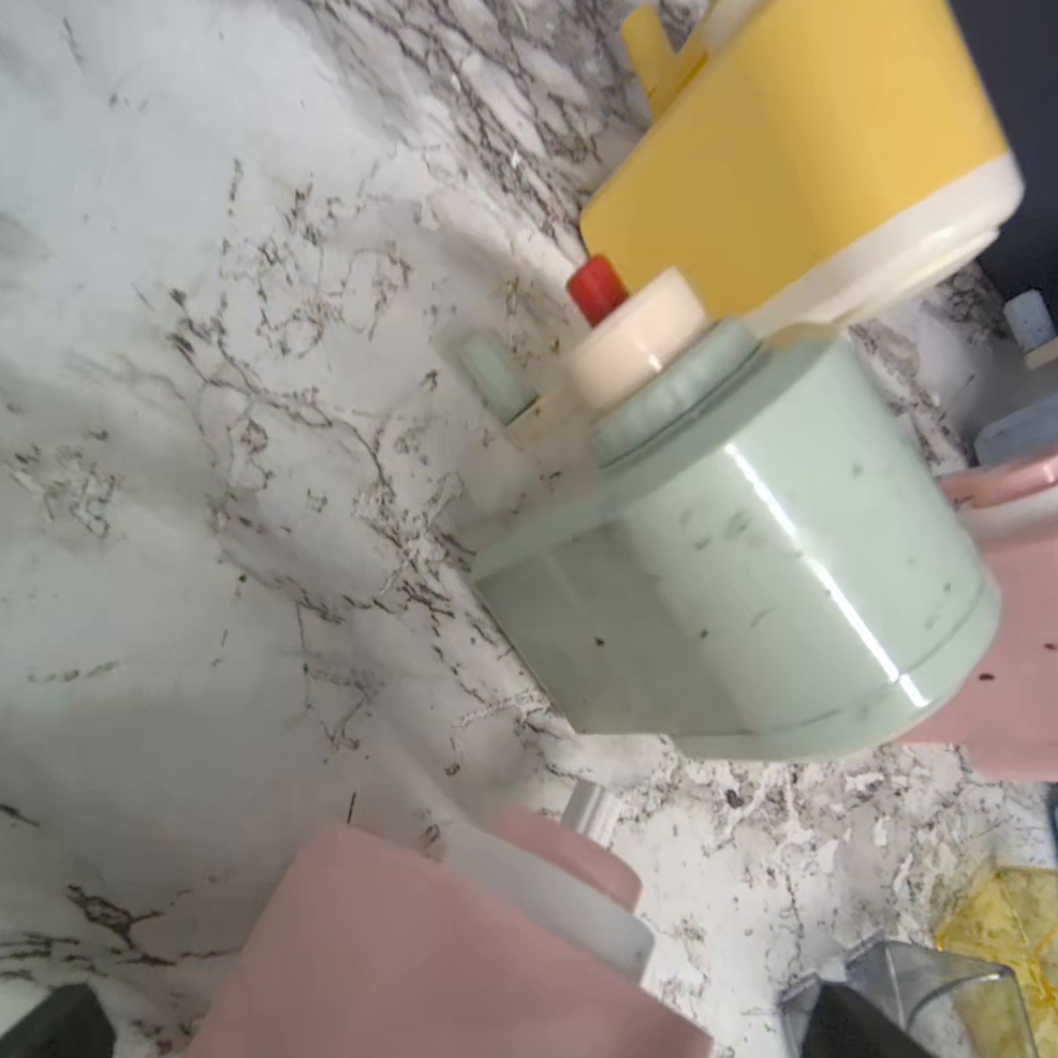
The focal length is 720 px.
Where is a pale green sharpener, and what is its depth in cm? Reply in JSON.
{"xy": [750, 602], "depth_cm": 11.0}
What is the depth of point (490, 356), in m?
0.18
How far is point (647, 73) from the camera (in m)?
0.19
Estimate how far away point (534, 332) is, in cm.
18.8
